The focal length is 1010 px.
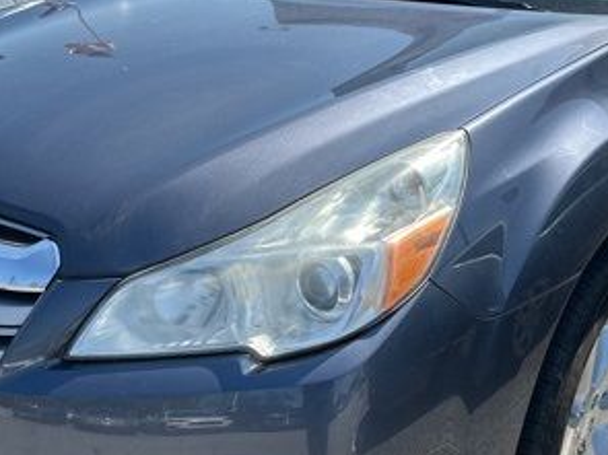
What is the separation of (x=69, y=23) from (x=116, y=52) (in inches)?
13.8

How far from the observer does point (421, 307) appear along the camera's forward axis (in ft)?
5.17

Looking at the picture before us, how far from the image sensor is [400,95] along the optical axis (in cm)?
186

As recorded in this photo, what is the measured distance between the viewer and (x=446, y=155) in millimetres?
1726

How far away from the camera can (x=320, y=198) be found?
5.37 feet

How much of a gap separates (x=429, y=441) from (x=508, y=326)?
0.80ft

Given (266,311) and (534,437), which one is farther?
(534,437)

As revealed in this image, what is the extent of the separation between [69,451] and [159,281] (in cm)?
30

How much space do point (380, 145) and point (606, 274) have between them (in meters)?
0.61

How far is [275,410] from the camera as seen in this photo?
150cm

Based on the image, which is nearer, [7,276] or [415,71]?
[7,276]

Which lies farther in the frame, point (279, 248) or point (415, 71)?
point (415, 71)

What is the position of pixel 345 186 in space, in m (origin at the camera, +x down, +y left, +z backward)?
(-0.07, -0.07, -1.65)

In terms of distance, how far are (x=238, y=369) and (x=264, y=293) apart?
13 centimetres

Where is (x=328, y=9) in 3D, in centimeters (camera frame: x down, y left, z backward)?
(-54, -6, -250)

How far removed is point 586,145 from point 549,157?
12 centimetres

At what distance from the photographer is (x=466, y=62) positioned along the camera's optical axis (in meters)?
2.01

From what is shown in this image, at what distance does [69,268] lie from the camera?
1625 millimetres

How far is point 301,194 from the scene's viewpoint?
1.63 metres

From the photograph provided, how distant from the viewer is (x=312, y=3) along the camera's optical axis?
102 inches

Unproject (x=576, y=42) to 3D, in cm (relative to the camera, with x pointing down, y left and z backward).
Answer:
(-40, -59, -214)
